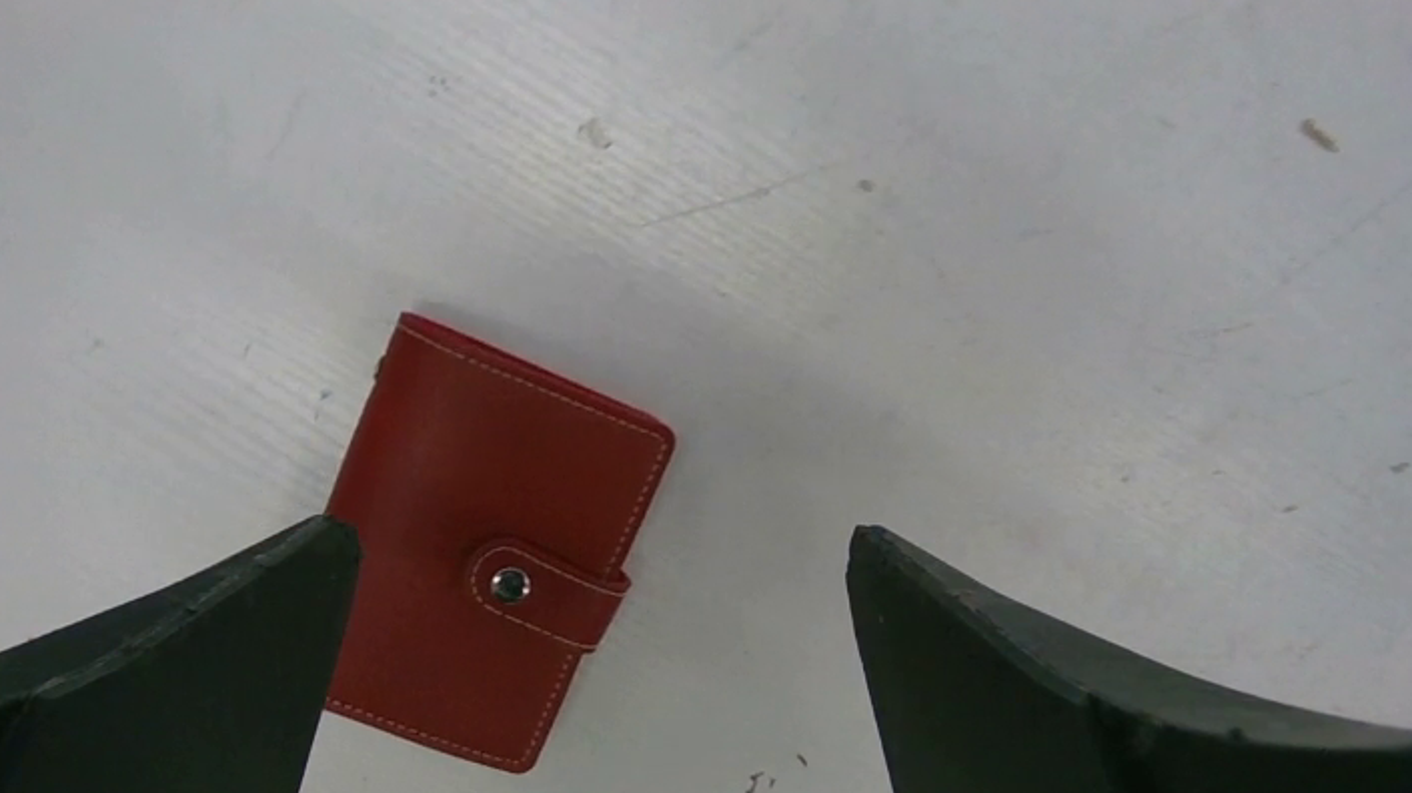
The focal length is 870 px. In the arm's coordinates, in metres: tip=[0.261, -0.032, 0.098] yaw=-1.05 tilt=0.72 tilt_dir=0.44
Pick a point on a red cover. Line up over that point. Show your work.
Red cover: at (503, 469)
Where the gripper would land: (587, 458)
Offset right in the picture: about -0.021 m
Offset up in the picture: about -0.003 m
Picture right, in the arm's axes = (cos(yaw), sin(yaw)) = (cos(-1.05), sin(-1.05)) = (0.498, -0.867)
Picture up, in the arm's axes = (-sin(yaw), cos(yaw)) = (0.867, 0.498)
Move = offset right * picture right + offset up * picture up = -0.021 * (0.498, -0.867) + (-0.003) * (0.867, 0.498) = (-0.013, 0.017) m
New position = tip + move = (0.261, -0.032) + (-0.013, 0.017) = (0.248, -0.015) m
Length of the move = sqrt((-0.013)^2 + 0.017^2) = 0.021 m
Lined up to begin with (within 0.02 m)? 0.021 >= 0.02, so no
